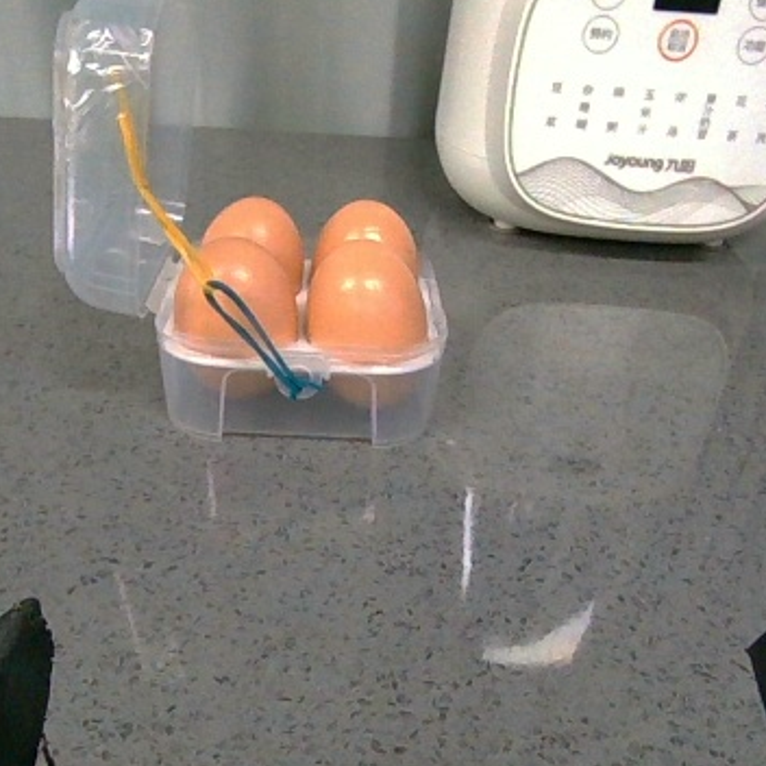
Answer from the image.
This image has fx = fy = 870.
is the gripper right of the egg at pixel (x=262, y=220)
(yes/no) yes
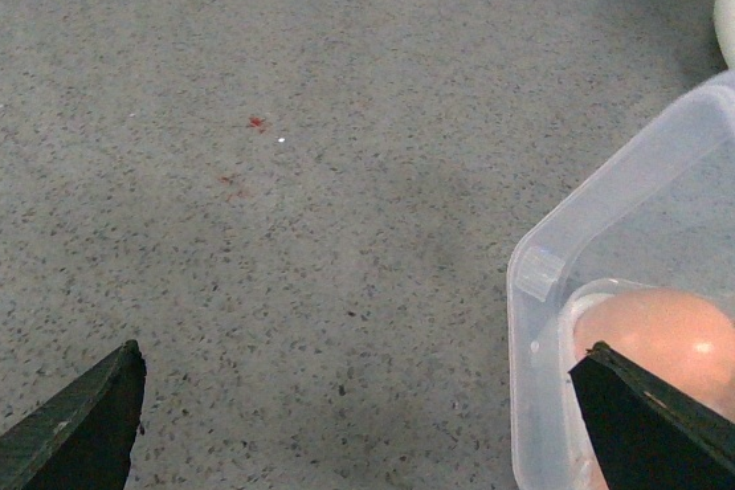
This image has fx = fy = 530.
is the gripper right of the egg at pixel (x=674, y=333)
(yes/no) no
